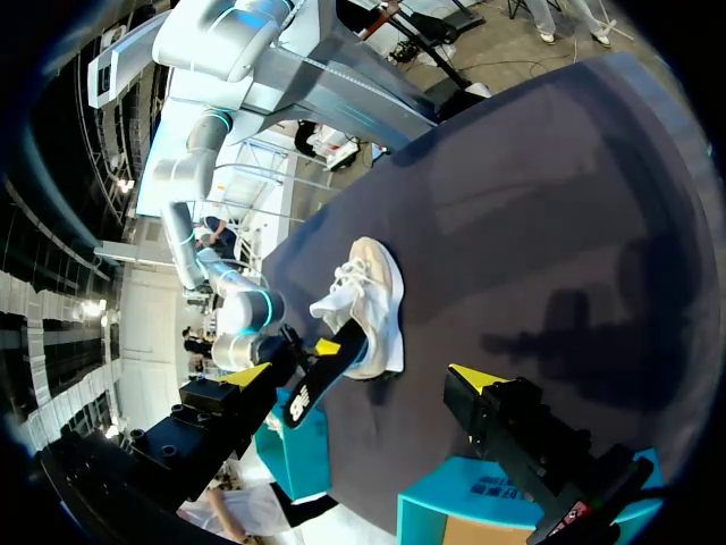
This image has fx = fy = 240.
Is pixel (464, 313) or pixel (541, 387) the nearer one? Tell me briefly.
Comparing how far pixel (464, 313) and pixel (541, 387) are from the camera, the nearer is pixel (541, 387).
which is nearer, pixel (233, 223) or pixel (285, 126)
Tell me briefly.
Of pixel (233, 223) and pixel (285, 126), nearest the camera position is pixel (285, 126).
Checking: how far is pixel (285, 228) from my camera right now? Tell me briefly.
Along the camera's viewing axis, pixel (285, 228) is 307.4 cm out.
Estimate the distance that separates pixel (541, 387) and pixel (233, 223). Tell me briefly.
Between pixel (541, 387) and pixel (233, 223), the distance is 532.7 cm.
